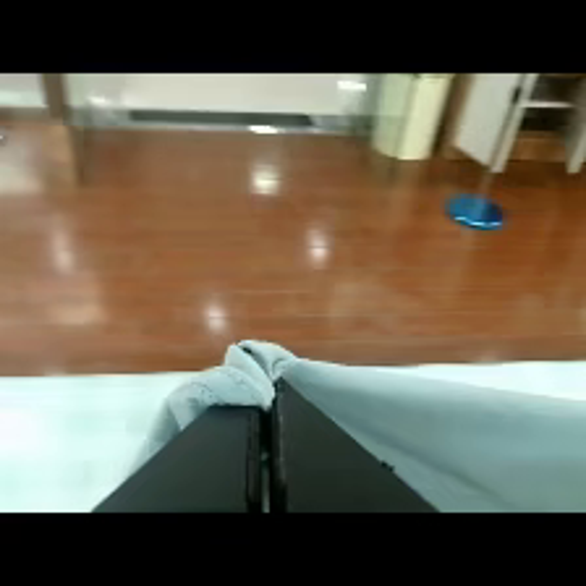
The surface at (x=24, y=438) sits 31.0 in from the camera.
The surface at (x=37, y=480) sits 29.2 in from the camera.
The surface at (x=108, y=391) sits 33.7 in from the camera.
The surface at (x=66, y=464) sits 30.0 in from the camera.
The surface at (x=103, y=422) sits 32.0 in from the camera.
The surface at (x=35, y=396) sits 33.0 in from the camera.
